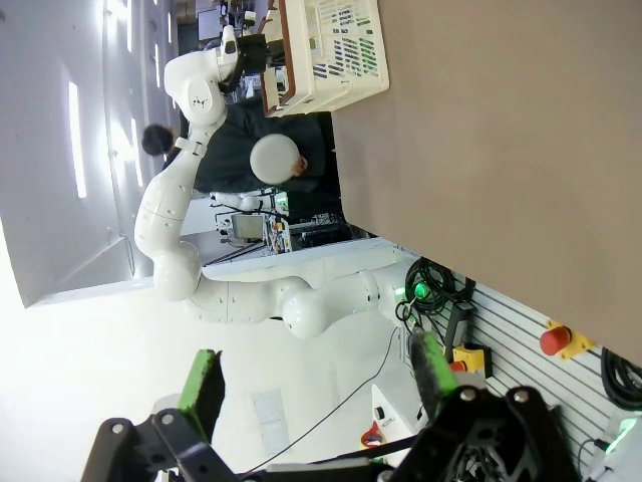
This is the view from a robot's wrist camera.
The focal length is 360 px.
What depth does the camera see point (x=20, y=226) at? I need it in m. Tell me briefly.
1.812 meters.
Please tell me whether point (x=155, y=68) or point (x=515, y=88) is farther from the camera. Answer in a sentence.
I think point (x=155, y=68).
How far into the scene is point (x=489, y=350), counting from the camera? I need it in m. Answer in a sentence.
The camera is 0.719 meters from point (x=489, y=350).
Which of these two is further from the camera: point (x=406, y=187), point (x=506, y=227)? Answer in a sentence.
Point (x=406, y=187) is more distant.
Depth of point (x=326, y=80) from the viewer? I need it in m. Answer in a sentence.
Point (x=326, y=80) sits about 0.637 meters away.
